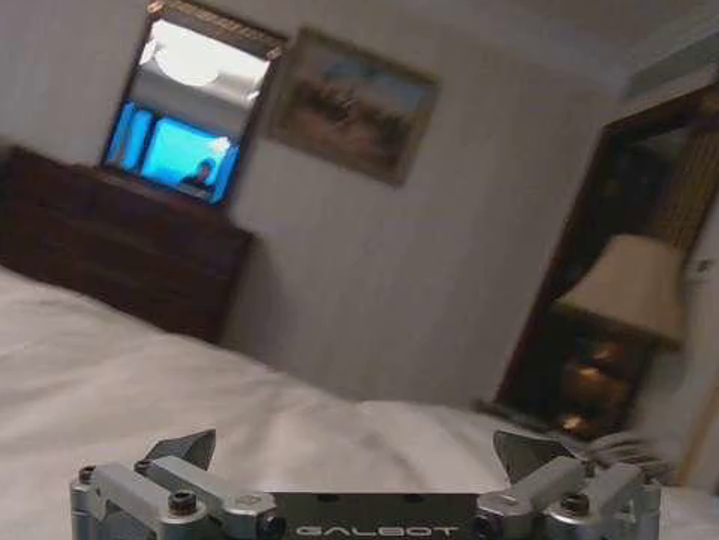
[request] Depth to the spot at pixel (x=635, y=200), please. Measure in feet. A rough figure will do. Digits only.
[reply] 10
[request] Find the distance between the lamp at (x=620, y=296) and the camera. Measure in feet. A rough figure will do. Digits only.
[reply] 6
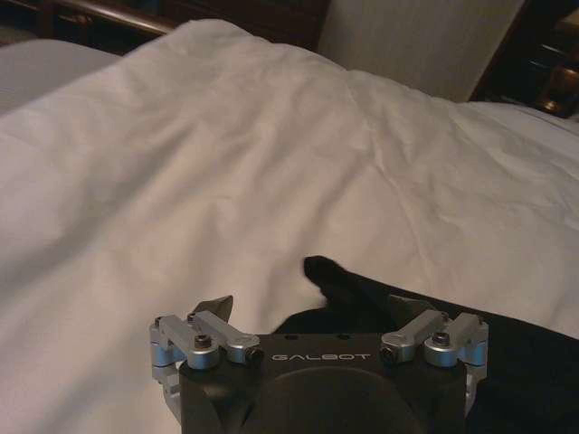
[request] Depth to the shirt at (x=516, y=362), please. Measure in feet. A rough figure will do. Digits only.
[reply] 1
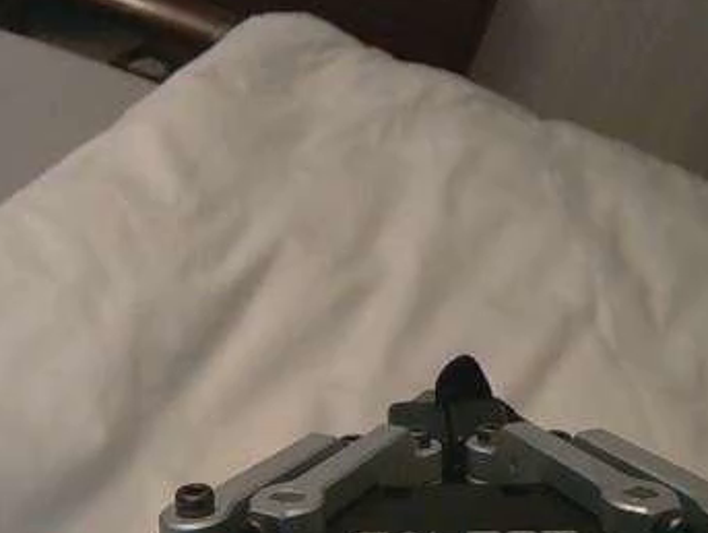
[request] Depth to the spot at pixel (x=104, y=182), please. Measure in feet. A rough figure will do. Digits only.
[reply] 2
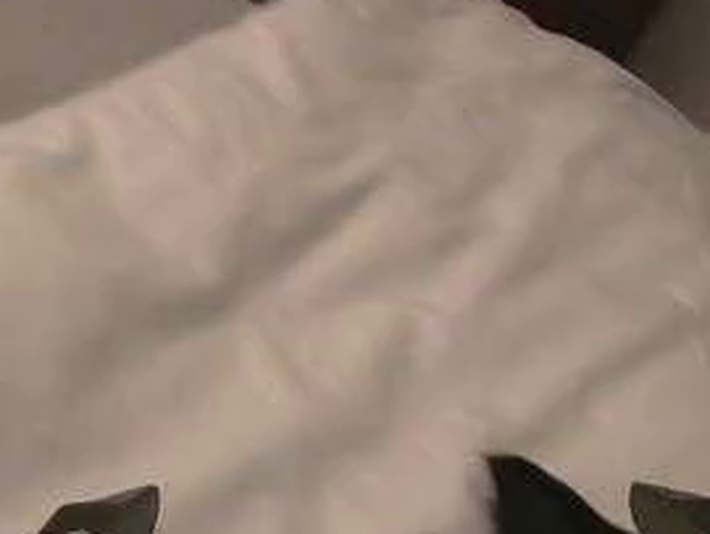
[request] Depth to the spot at pixel (x=616, y=40), please. Measure in feet. A rough figure will do. Digits only.
[reply] 10
